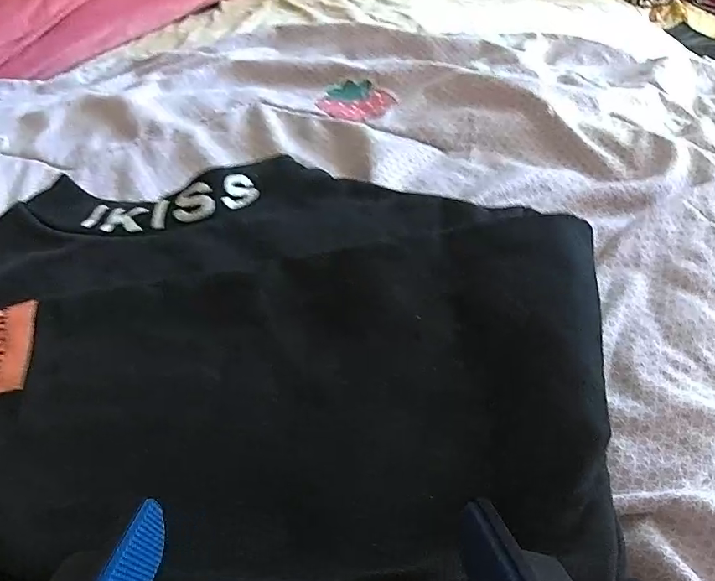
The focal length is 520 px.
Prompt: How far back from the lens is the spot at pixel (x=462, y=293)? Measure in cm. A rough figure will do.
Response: 18 centimeters.

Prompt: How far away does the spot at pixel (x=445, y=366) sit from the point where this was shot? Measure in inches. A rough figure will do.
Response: 7 inches.

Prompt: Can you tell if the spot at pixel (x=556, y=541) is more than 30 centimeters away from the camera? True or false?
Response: False.

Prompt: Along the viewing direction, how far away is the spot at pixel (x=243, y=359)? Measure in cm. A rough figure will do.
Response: 17 centimeters.

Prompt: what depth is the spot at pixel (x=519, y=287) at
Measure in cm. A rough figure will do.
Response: 18 centimeters.

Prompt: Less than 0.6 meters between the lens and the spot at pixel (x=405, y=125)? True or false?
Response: True.

